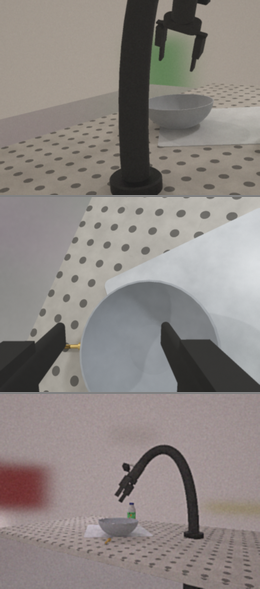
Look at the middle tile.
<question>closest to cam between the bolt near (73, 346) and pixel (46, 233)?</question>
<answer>The bolt near (73, 346)</answer>
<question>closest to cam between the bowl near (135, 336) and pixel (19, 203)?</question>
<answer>The bowl near (135, 336)</answer>
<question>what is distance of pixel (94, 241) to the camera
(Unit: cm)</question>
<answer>42.8 cm</answer>
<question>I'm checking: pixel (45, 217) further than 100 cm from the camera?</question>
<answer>Yes</answer>
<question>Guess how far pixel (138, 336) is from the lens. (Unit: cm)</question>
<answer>32.0 cm</answer>
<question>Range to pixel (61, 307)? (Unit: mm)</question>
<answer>401 mm</answer>
